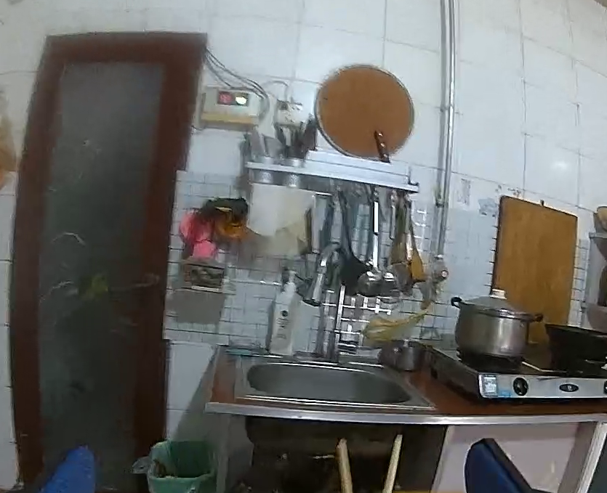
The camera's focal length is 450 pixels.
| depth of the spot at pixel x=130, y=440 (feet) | 4.9 |
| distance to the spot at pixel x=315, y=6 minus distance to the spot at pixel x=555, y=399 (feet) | 1.4 |
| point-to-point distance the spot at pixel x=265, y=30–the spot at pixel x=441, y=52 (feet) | 2.3 |
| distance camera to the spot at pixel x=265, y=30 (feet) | 5.2 |
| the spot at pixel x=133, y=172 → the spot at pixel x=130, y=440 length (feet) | 3.3 |
